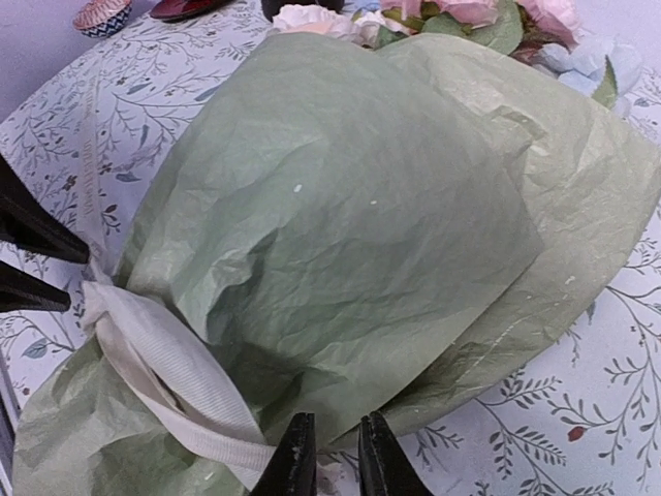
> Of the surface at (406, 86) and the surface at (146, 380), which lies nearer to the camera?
the surface at (146, 380)
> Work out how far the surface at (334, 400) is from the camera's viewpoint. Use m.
0.123 m
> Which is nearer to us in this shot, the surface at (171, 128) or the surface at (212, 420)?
the surface at (212, 420)
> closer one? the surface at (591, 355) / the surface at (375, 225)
the surface at (375, 225)
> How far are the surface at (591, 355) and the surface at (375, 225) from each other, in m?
0.150 m
